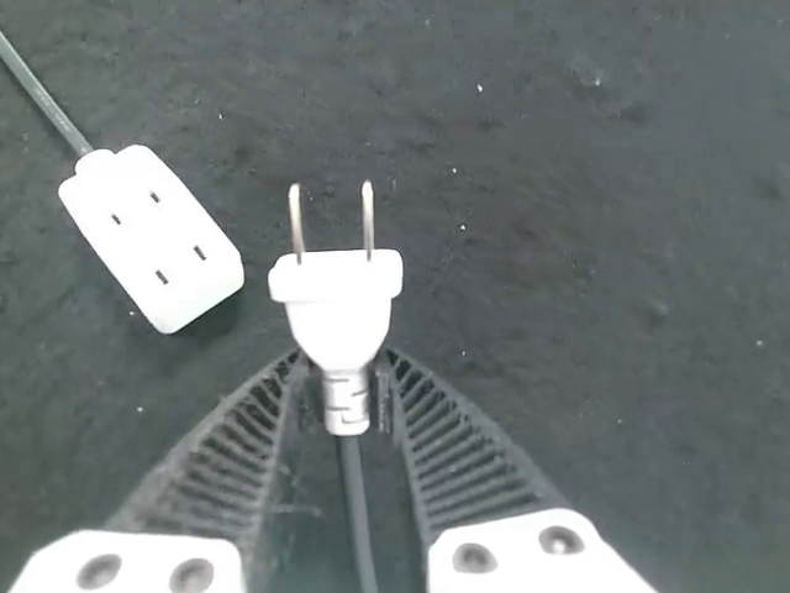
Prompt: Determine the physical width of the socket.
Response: ~3.0 cm

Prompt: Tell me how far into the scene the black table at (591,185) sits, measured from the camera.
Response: ~22.2 cm

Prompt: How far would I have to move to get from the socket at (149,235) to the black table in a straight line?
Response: ~16.3 cm

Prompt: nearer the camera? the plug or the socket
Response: the plug

